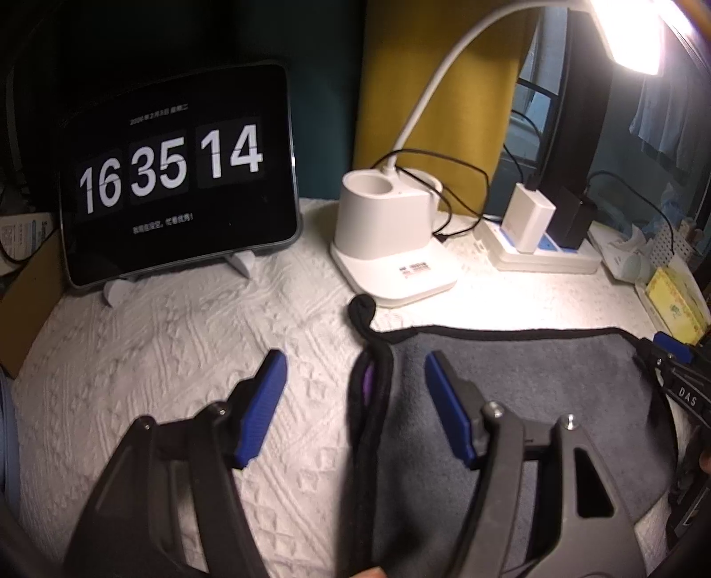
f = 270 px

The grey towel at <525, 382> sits 151 mm from the camera.
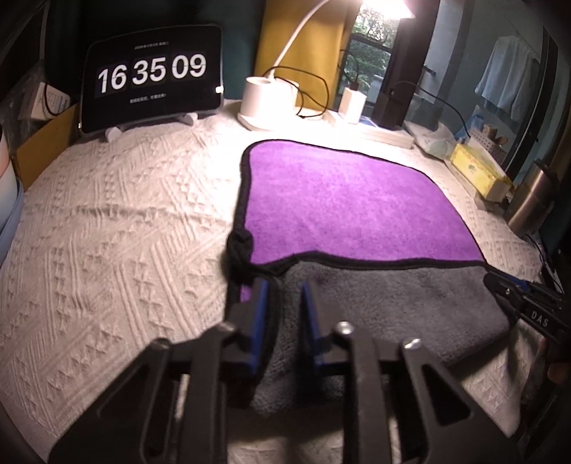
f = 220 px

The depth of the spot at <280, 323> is 113 mm.
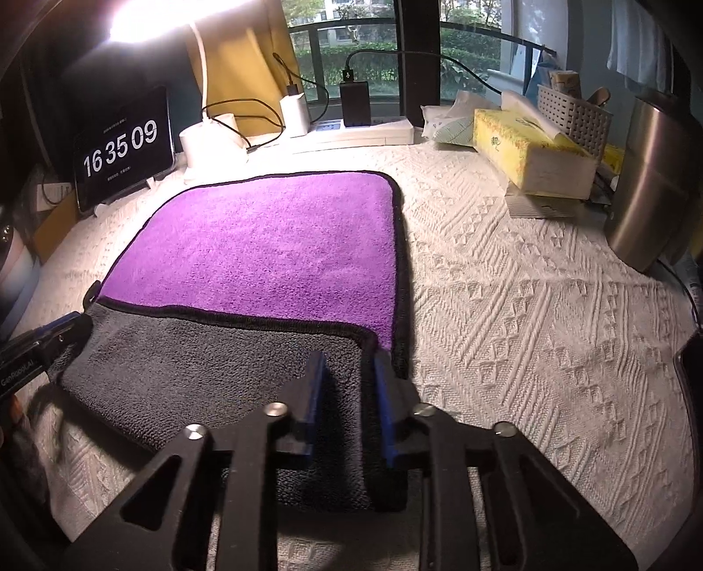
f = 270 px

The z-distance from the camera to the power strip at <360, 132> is 324 mm.
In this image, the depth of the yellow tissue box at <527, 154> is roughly 164 mm.
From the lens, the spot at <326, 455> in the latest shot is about 97 mm away.
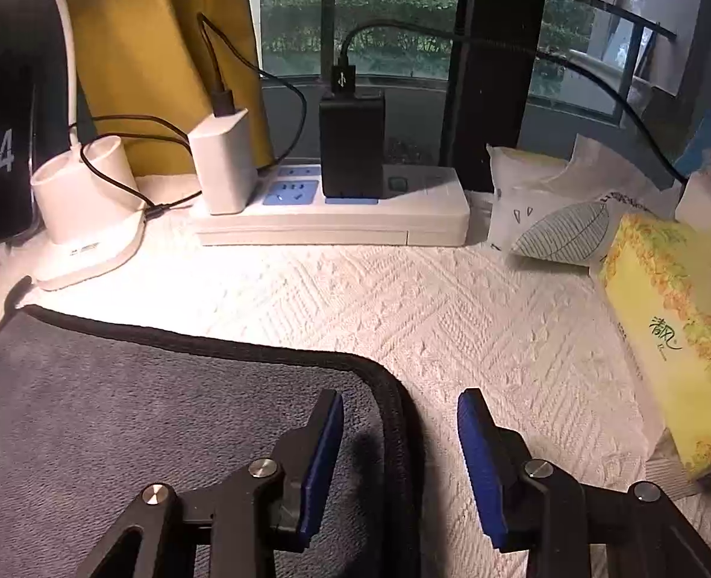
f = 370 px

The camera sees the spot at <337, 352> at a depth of 167 mm.
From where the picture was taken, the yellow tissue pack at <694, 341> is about 95 mm away.
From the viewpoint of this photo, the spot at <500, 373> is 167 mm away.
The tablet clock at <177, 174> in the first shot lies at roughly 184 mm from the camera.
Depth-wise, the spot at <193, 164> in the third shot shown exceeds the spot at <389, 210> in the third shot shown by 121 mm.
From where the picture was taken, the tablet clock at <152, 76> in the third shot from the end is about 237 mm away.
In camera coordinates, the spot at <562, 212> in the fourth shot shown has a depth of 201 mm.
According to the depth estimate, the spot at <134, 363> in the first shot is 143 mm from the camera.
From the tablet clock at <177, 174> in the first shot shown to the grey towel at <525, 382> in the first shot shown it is 314 mm.
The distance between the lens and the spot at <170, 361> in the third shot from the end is 60 mm.
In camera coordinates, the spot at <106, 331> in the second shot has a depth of 93 mm.
